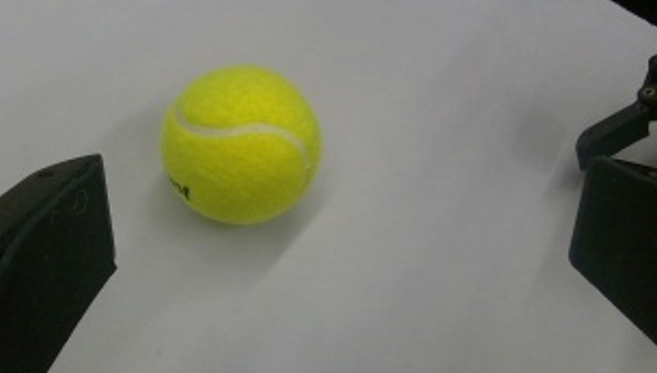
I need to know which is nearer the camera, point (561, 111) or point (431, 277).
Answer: Point (431, 277).
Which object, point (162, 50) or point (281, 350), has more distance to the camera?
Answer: Point (162, 50).
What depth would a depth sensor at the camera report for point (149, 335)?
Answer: ~183 mm.
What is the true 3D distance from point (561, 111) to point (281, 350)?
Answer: ~244 mm.
